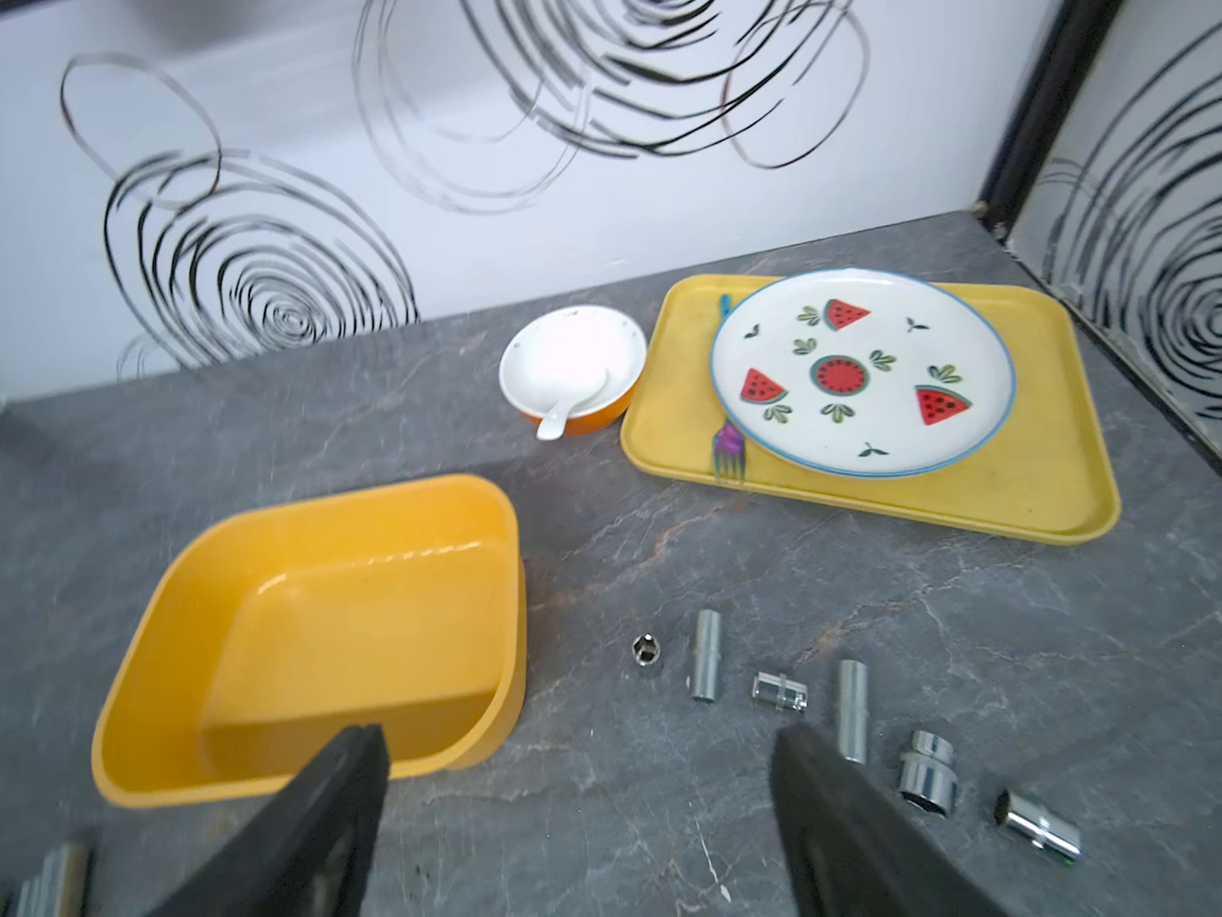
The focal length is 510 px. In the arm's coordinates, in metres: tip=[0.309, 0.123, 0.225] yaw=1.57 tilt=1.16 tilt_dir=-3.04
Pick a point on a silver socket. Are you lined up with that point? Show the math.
Silver socket: pixel (707, 625)
Going straight down, the gripper lands at: (676, 851)
Gap right in the picture ≈ 0.031 m
Gap up in the picture ≈ 0.102 m
Picture right, in the arm's axes = (cos(yaw), sin(yaw)) = (cos(1.57), sin(1.57)) = (0.001, 1.000)
Picture up, in the arm's axes = (-sin(yaw), cos(yaw)) = (-1.000, 0.001)
Move = gap right * picture right + gap up * picture up = 0.031 * (0.001, 1.000) + 0.102 * (-1.000, 0.001) = (-0.102, 0.031) m
Goal = tip + move = (0.309, 0.123) + (-0.102, 0.031) = (0.207, 0.154) m
Length of the move = sqrt((-0.102)^2 + 0.031^2) = 0.107 m
Lined up (within 0.02 m)? 0.107 >= 0.02, so no
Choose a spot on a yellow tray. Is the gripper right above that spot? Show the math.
Yellow tray: pixel (1032, 488)
Going straight down, the gripper lands at: (676, 851)
Gap right in the picture ≈ 0.246 m
Gap up in the picture ≈ 0.174 m
Picture right, in the arm's axes = (cos(yaw), sin(yaw)) = (cos(1.57), sin(1.57)) = (0.001, 1.000)
Picture up, in the arm's axes = (-sin(yaw), cos(yaw)) = (-1.000, 0.001)
Move = gap right * picture right + gap up * picture up = 0.246 * (0.001, 1.000) + 0.174 * (-1.000, 0.001) = (-0.174, 0.246) m
Goal = tip + move = (0.309, 0.123) + (-0.174, 0.246) = (0.135, 0.369) m
Length of the move = sqrt((-0.174)^2 + 0.246^2) = 0.301 m
Lined up (within 0.02 m)? 0.301 >= 0.02, so no
